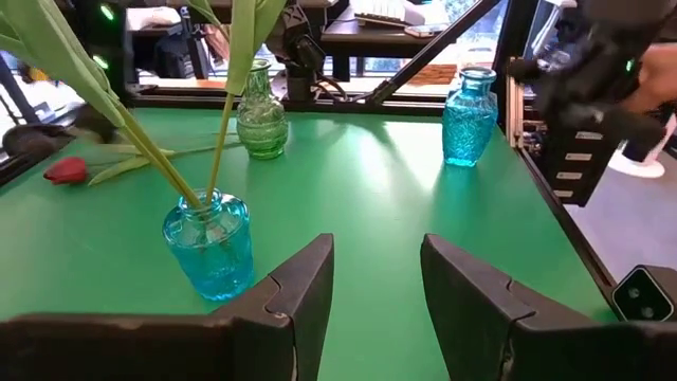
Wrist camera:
(1) Along the approach vector, what's the offset from the TCP to the blue vase at 207,243 (centimetres)? Leave out the unit.
Solution: 15.1
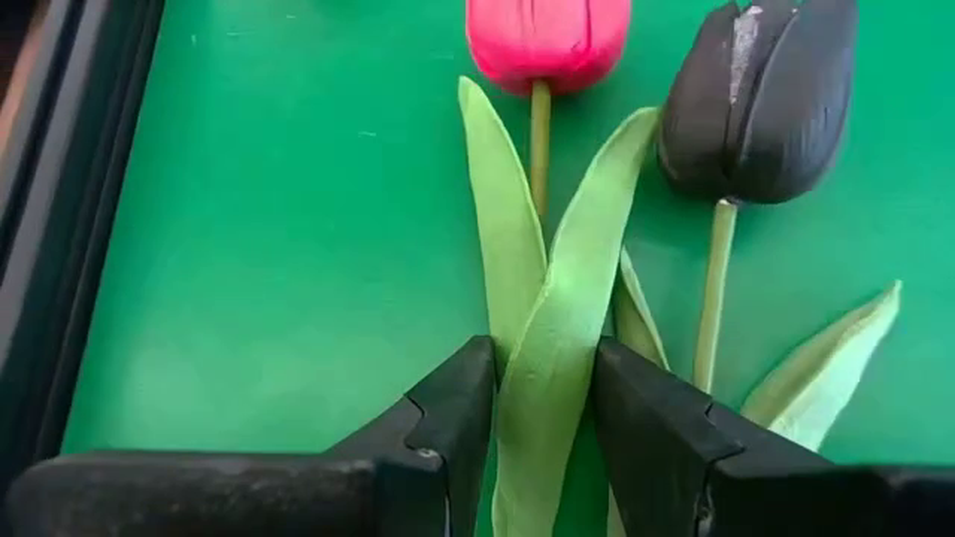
(2) Along the approach vector, what's the offset from the TCP to the red tulip at 548,36 (centimetres)? Leave out the unit.
Solution: 2.1
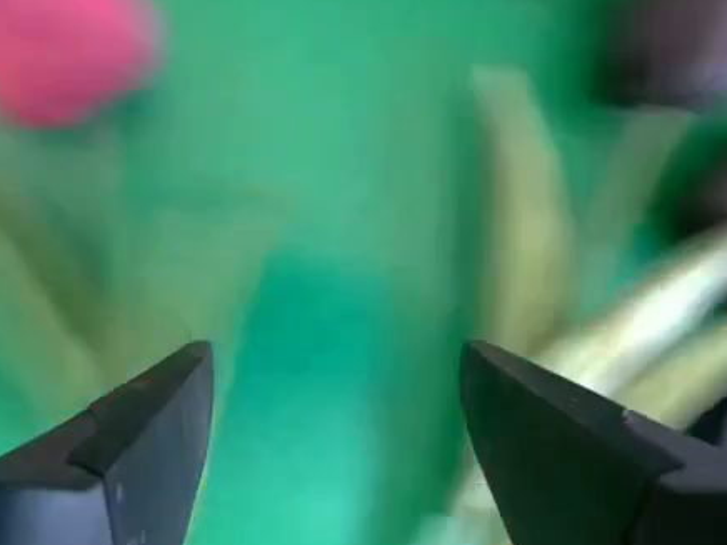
(3) Along the approach vector, what's the offset from the TCP to the pink tulip at 40,45 (centimetres)? Leave out the unit.
Solution: 2.3
